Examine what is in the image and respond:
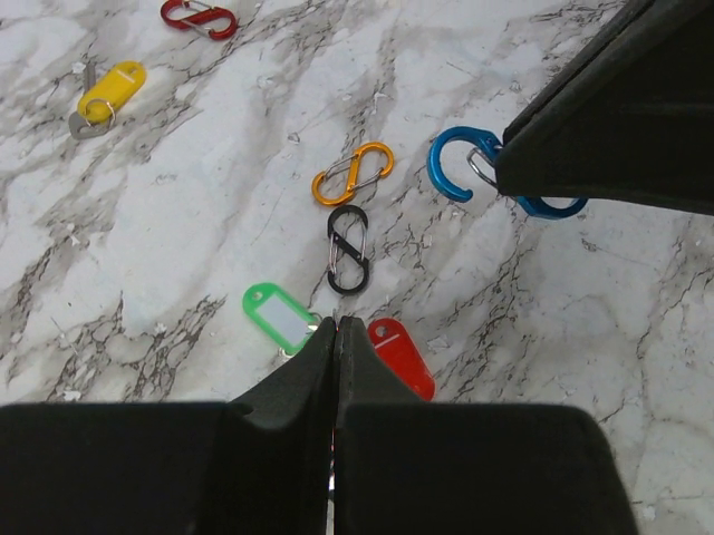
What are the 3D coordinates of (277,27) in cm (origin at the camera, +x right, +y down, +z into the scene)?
(-5.4, -15.9, 28.1)

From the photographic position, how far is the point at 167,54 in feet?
0.92

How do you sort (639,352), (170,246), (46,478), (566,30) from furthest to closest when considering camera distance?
1. (566,30)
2. (170,246)
3. (639,352)
4. (46,478)

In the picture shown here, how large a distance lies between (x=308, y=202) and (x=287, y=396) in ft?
0.59

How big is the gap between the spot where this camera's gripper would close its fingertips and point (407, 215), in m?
0.11

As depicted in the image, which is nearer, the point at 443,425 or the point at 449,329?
the point at 443,425

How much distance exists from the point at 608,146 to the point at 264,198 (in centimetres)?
18.7

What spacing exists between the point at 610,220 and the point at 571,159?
15.7 cm

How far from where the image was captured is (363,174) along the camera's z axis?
25.1cm

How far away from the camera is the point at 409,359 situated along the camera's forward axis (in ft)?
0.72

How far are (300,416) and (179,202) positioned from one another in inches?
8.57

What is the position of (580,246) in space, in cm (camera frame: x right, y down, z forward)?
(11.9, -1.4, 23.6)

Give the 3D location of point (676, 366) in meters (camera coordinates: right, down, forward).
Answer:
(0.160, 0.047, 0.219)

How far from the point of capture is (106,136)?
26.5cm

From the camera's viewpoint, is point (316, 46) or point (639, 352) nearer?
point (639, 352)

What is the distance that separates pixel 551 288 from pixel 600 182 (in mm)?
133

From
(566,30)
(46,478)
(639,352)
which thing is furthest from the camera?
(566,30)

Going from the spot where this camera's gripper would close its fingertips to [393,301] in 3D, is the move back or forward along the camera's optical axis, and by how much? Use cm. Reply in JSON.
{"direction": "forward", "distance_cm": 8.3}

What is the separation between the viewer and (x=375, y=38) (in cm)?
27.6

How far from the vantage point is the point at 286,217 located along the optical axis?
246mm

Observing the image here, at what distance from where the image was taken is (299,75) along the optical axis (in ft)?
0.89

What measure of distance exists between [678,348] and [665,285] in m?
0.03

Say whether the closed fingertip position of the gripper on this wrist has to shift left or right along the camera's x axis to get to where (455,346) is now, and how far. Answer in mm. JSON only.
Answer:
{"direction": "right", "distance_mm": 56}

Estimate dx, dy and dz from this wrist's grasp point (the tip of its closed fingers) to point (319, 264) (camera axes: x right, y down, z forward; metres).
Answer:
(-0.015, -0.023, 0.090)

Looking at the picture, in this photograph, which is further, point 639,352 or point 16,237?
point 16,237

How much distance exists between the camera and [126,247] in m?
0.25

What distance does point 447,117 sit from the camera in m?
0.26
